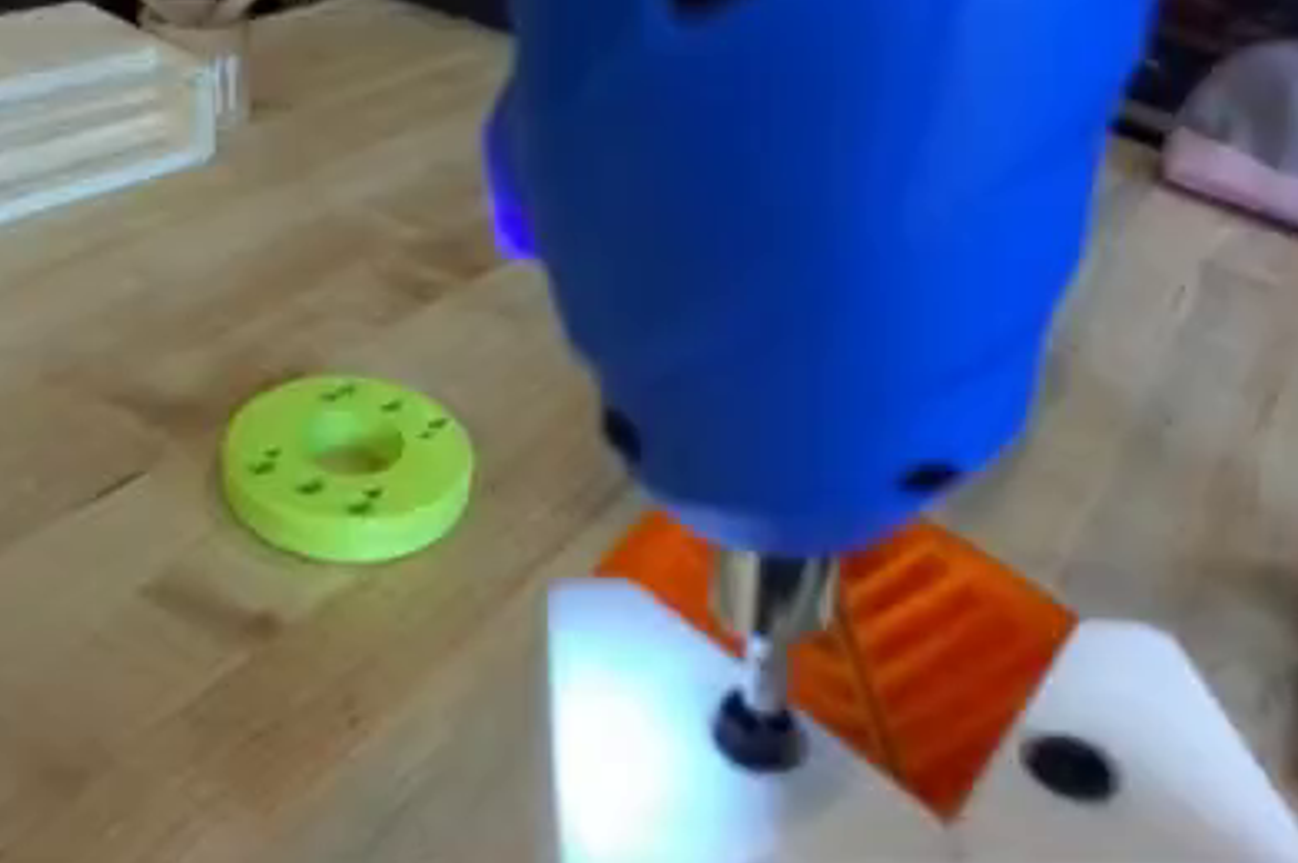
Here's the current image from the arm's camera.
Operator: Does the lime-green disc have a width larger than 20 cm?
a: No
b: Yes
Robot: a: No
